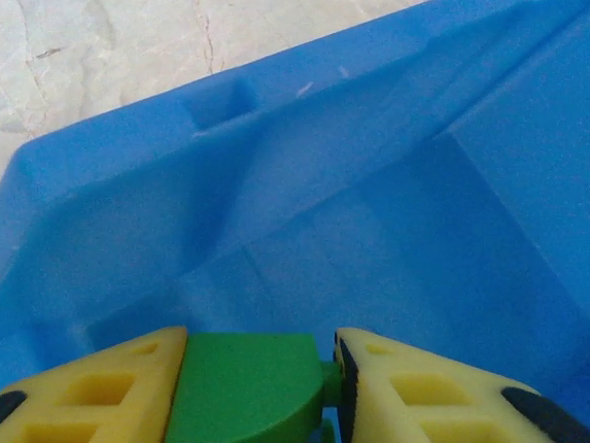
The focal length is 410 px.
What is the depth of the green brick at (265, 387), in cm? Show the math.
Physical size ≈ 2.9 cm
Opposite edges: (176, 387), (326, 387)
Apparent size = 326 − 176 = 150 px
Depth = focal length × physical size ÷ apparent size = 410 × 2.9 ÷ 150 = 7.9 cm
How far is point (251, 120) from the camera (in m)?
0.073
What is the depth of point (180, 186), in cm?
8.2
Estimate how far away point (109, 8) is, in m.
0.205
